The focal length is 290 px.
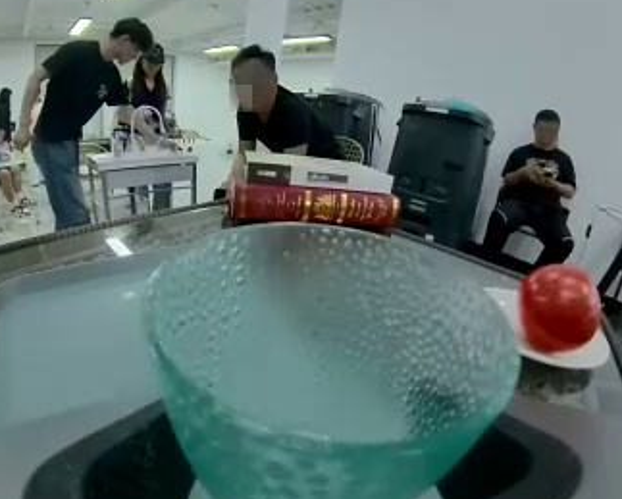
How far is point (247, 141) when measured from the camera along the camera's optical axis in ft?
4.727

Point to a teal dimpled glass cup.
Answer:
(328, 382)

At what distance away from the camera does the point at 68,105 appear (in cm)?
121.3

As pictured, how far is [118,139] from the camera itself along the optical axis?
1.567 metres

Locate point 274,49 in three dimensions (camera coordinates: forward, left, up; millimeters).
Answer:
(2030, 283, 1592)

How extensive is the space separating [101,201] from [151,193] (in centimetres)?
41.6

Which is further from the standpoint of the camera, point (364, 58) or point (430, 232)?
point (364, 58)

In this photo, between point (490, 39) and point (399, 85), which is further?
point (399, 85)

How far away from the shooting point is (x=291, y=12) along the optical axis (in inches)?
145.63

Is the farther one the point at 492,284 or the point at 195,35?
the point at 195,35

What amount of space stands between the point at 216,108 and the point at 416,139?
5160 millimetres

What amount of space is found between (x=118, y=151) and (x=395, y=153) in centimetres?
176.5

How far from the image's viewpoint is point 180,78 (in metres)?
4.888

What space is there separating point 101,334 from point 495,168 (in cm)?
253.7

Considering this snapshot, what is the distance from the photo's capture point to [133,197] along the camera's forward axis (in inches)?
70.93

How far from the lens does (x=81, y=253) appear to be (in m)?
0.290

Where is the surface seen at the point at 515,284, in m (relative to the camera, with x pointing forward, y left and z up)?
(0.370, -0.292, -0.050)

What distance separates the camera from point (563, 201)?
69.74 inches

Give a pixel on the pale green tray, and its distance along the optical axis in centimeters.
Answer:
(37,332), 16.4 centimeters
